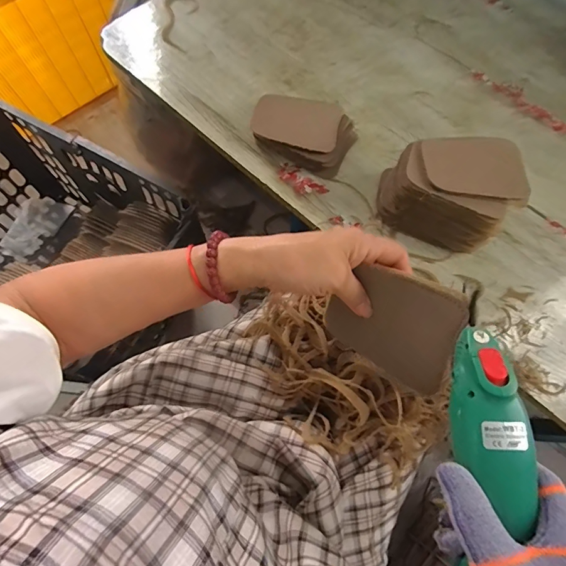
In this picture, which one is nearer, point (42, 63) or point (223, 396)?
point (223, 396)

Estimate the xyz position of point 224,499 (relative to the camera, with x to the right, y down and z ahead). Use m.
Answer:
(-0.035, 0.132, 0.237)

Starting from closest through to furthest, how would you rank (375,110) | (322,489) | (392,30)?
(322,489) < (375,110) < (392,30)

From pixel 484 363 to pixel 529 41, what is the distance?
2.176 feet

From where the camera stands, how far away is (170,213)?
0.72 m

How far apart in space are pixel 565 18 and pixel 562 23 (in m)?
0.02

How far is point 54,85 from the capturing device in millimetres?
1195

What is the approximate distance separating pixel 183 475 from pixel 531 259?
1.616 ft

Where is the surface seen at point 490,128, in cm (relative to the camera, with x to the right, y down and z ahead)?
(30.9, -23.0, 57.8)

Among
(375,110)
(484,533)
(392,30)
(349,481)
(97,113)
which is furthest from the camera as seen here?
(97,113)

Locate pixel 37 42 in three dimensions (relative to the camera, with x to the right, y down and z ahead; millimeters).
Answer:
(-668, -654, 1055)

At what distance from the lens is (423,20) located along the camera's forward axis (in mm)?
654

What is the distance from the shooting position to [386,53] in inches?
24.51

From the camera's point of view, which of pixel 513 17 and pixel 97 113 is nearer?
pixel 513 17

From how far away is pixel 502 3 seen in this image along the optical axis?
0.67 metres

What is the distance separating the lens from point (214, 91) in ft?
1.90

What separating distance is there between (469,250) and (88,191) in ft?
2.69

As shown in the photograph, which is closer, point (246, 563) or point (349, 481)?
point (246, 563)

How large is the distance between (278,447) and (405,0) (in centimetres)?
74.0

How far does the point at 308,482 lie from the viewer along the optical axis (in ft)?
1.21

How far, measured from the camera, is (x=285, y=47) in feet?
2.02

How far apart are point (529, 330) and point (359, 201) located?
0.858 ft

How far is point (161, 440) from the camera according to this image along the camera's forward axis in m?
0.25
